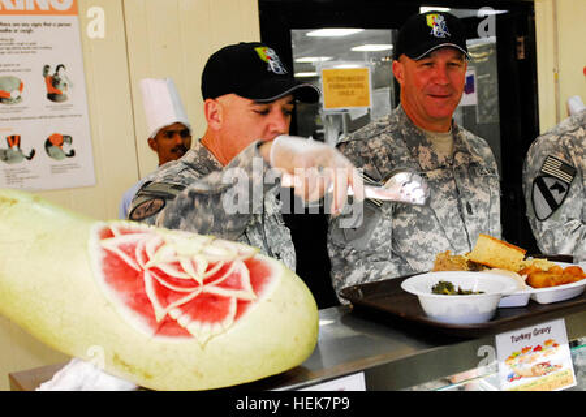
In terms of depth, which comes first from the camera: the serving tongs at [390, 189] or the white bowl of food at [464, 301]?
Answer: white bowl of food
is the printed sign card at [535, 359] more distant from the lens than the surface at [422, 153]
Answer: No.
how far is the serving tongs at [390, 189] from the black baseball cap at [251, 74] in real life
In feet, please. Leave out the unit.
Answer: 1.1
